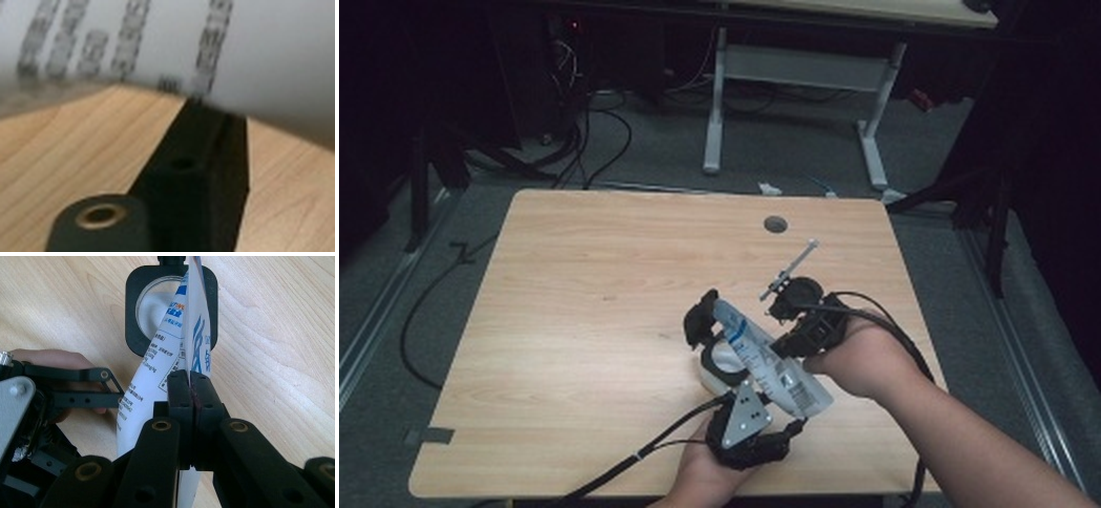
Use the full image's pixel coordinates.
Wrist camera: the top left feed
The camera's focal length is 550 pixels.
1. Compute the depth of the spot at (333, 210) in camera coordinates.
approximately 19.1 centimetres
2. From the viewpoint of this shot, is the spot at (102, 172) under 51 centimetres away?
yep
3. Less than 30 centimetres between the lens and the spot at (293, 142)?
yep
4. Depth reading at the spot at (18, 195)?
approximately 21.7 centimetres
5. Give an estimate of the distance between the spot at (94, 172) and the spot at (18, 195).
approximately 2.6 centimetres
6. How far does the spot at (94, 172) lie from the point of view of this shot?
approximately 22.2 centimetres
